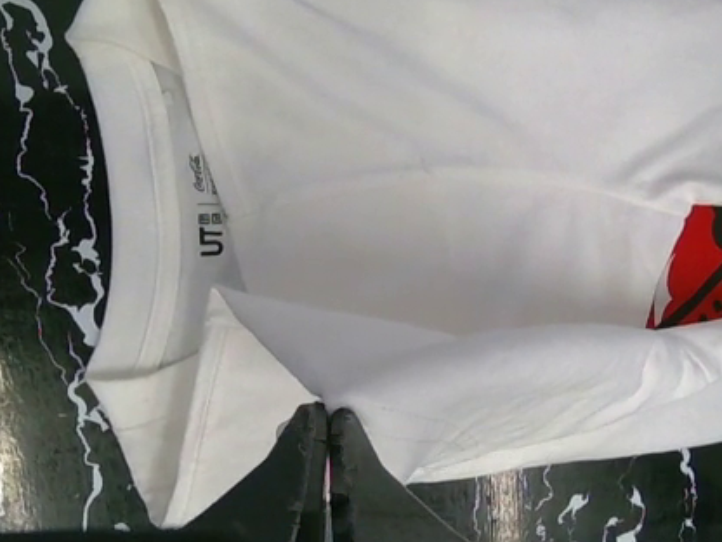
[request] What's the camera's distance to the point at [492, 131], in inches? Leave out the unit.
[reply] 13.6
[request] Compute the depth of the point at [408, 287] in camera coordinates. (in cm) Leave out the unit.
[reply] 34.0
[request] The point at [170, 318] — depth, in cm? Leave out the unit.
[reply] 30.2
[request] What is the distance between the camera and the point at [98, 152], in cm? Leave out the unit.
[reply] 29.5
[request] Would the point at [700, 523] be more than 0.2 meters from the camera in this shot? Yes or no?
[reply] yes
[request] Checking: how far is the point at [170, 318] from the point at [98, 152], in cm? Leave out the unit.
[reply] 7.9
